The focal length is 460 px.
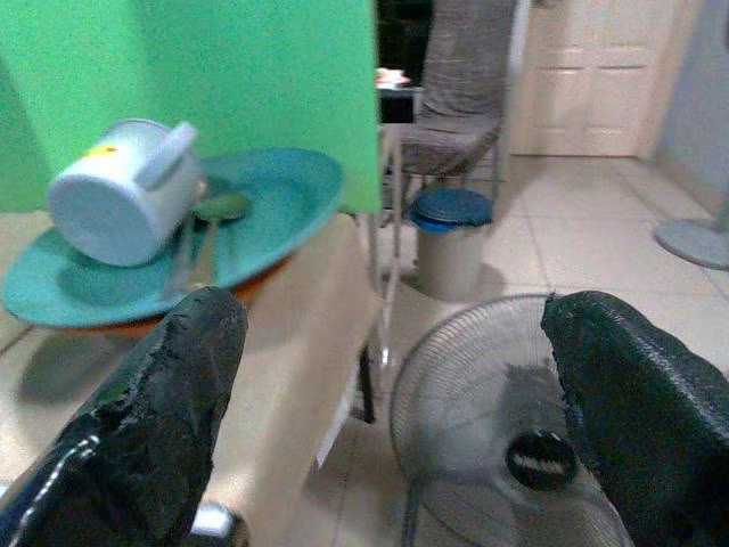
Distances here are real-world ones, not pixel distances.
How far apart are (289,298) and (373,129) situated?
165 mm

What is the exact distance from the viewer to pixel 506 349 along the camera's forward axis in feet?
2.15

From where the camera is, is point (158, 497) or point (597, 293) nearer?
point (158, 497)

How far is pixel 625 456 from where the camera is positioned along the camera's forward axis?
0.240 ft

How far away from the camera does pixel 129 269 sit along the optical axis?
30.4 cm

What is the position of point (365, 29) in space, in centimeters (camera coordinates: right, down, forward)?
(0.1, -18.9, 36.2)

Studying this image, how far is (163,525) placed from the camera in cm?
6.8

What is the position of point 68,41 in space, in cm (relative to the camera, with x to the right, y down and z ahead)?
(-26.6, -20.6, 41.7)

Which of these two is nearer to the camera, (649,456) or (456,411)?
(649,456)

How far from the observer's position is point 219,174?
37.8 centimetres

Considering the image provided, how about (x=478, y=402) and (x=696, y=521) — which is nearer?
(x=696, y=521)

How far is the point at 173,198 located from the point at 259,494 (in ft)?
0.62

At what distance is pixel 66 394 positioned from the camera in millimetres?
272

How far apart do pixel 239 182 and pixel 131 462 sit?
1.095 feet

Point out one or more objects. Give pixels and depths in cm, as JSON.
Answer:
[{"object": "plate", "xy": [268, 199], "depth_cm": 35.3}]

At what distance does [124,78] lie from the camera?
16.64 inches

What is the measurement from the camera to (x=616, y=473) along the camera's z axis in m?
0.07

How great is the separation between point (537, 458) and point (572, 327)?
619 mm
